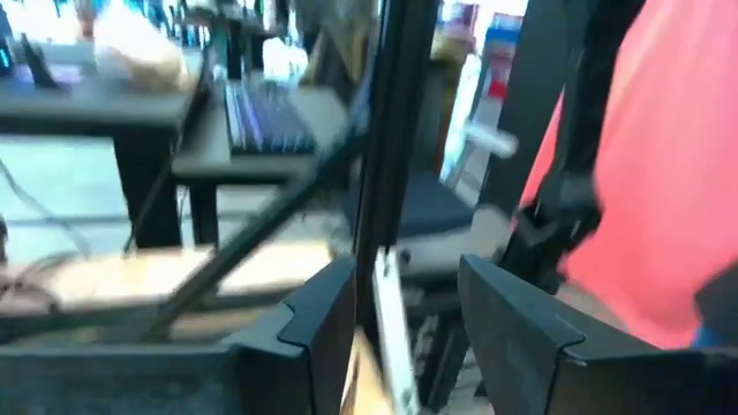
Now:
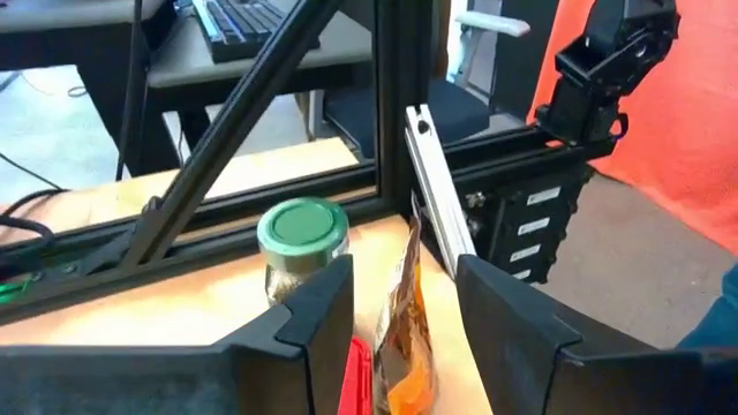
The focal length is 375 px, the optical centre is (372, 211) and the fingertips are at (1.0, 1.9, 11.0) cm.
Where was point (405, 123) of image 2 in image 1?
[373, 267]
